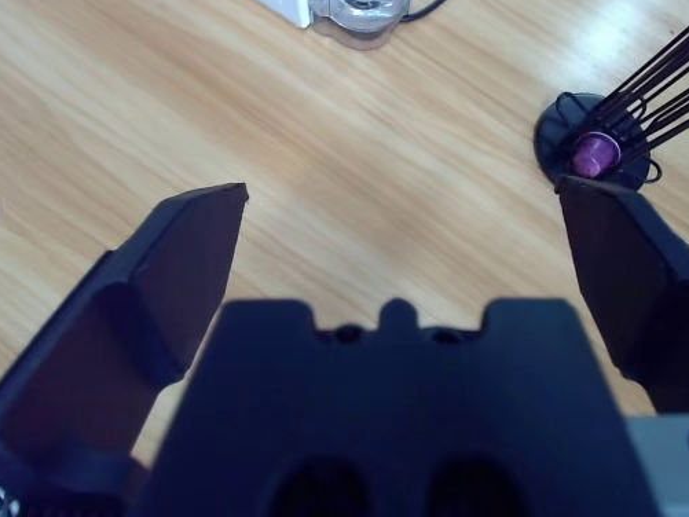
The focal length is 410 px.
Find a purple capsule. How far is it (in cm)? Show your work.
Position in the image: (598, 153)
Opposite edges: (583, 137), (604, 171)
Span in the image = √((604 − 583)² + (171 − 137)²) = 40 px
Real span ≈ 3.3 cm
Depth = focal length × real span / span in the image = 410 × 3.3 / 40 = 33.8 cm
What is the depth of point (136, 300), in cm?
7.1
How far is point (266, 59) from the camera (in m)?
0.367
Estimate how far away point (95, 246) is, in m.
0.307
